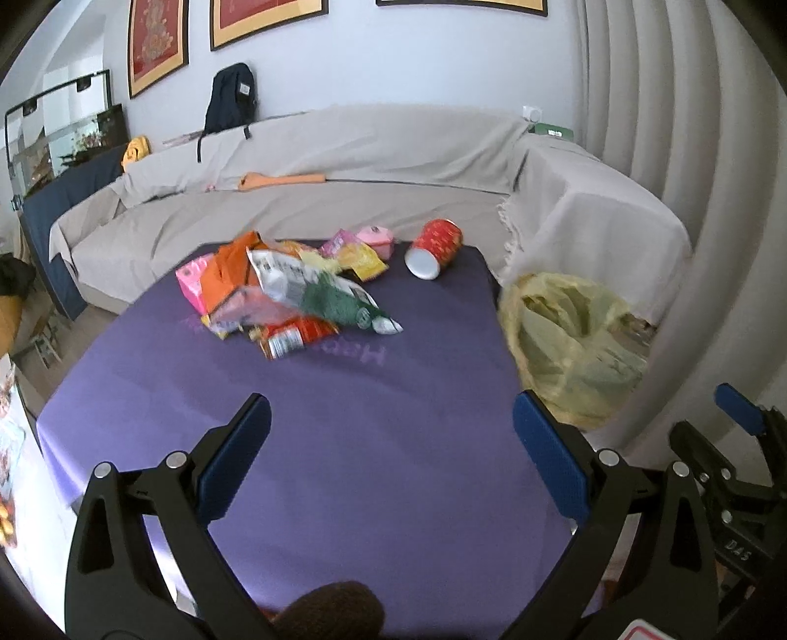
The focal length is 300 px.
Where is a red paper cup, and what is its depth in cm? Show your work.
Location: (436, 242)
Edges: (416, 237), (451, 260)
Span in the image = √((451 − 416)² + (260 − 237)²) = 42 px
Physical span ≈ 5.9 cm
Distance from the camera = focal length × physical span ÷ span in the image = 300 × 5.9 ÷ 42 = 42.1 cm
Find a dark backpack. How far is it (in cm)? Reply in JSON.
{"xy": [231, 96], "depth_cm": 99.1}
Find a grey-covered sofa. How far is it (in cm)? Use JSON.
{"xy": [374, 168], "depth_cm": 100.2}
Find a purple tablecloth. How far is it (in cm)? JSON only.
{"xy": [345, 443], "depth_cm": 22.5}
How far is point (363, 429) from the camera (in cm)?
23.6
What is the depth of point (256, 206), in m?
0.838
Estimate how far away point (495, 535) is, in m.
0.158
